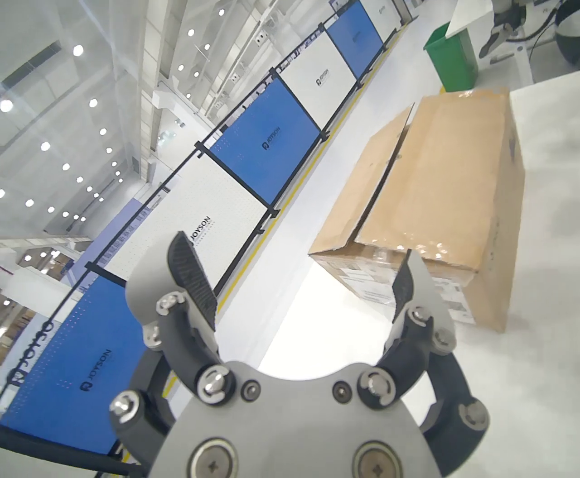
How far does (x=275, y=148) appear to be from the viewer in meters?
2.729

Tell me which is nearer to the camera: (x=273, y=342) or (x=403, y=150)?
(x=403, y=150)

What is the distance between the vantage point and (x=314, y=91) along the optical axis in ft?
9.974

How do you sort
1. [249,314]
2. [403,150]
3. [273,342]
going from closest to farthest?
[403,150] → [273,342] → [249,314]

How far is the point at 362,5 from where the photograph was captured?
138.70 inches

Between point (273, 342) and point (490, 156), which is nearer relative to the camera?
point (490, 156)

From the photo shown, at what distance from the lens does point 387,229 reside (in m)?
0.241

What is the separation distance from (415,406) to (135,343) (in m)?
2.406

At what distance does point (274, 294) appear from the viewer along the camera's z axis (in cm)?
171.9

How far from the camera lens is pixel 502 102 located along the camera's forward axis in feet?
0.846

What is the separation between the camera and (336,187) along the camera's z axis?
2.075 m

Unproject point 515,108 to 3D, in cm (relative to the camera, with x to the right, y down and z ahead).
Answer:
(48.8, -29.3, 43.2)

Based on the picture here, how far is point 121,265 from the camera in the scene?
185.3cm

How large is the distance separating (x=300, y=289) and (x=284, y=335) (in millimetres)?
121

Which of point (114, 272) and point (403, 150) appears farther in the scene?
point (114, 272)

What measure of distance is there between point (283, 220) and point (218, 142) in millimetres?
1114

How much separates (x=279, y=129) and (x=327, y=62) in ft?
4.860

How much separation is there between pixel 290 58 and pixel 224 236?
8.342 feet

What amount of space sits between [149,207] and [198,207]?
17.75 inches

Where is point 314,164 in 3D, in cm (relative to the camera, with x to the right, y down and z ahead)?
(24.0, -100.2, 289.4)

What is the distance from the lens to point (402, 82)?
257.2 centimetres

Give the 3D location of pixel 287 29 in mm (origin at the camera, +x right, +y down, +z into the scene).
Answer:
(-286, -6599, 6441)

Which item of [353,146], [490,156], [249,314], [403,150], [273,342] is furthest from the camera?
[353,146]
